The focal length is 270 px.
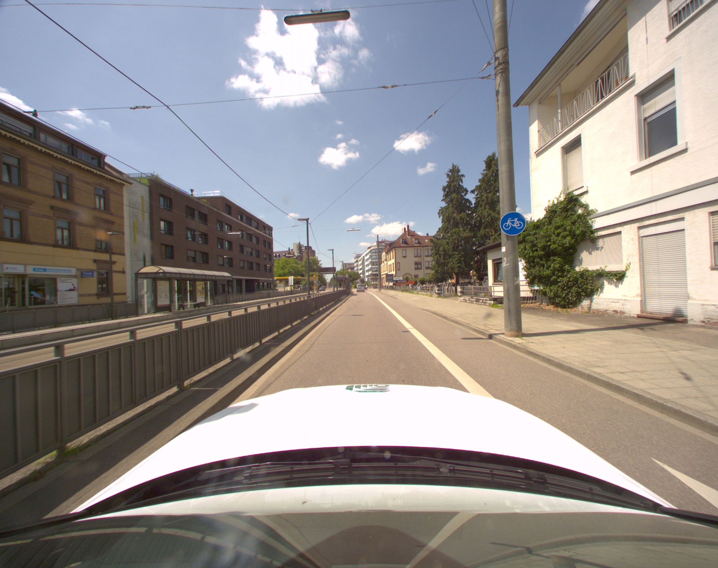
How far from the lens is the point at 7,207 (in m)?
18.0

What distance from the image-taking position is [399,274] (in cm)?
7200

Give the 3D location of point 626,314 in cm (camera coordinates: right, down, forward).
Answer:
(839, 102, 858)

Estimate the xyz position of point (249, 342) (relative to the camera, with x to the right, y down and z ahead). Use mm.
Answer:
(-2503, 1292, 5898)

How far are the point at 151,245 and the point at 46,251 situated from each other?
10.1m

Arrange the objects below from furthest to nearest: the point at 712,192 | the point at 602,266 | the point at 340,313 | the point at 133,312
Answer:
the point at 133,312
the point at 340,313
the point at 602,266
the point at 712,192

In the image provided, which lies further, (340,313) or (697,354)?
(340,313)

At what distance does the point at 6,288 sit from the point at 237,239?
30.3m

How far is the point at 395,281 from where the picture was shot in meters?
61.7

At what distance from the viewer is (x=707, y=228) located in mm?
6555

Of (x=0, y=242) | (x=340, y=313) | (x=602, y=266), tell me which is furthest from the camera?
(x=0, y=242)

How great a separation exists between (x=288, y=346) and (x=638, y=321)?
9.81 metres

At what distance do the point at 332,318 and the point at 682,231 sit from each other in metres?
11.4

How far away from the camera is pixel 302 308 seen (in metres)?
11.2

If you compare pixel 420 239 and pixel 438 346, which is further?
pixel 420 239

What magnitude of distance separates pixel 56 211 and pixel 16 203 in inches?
91.6

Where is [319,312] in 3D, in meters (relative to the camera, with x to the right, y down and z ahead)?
(-2.32, 1.51, 13.90)

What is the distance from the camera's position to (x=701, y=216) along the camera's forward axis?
6627mm

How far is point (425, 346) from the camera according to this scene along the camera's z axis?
6.56 metres

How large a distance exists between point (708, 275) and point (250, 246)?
59310mm

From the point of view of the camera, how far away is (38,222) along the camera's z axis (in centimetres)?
1959

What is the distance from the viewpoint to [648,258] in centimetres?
798

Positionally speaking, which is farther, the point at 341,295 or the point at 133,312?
the point at 341,295
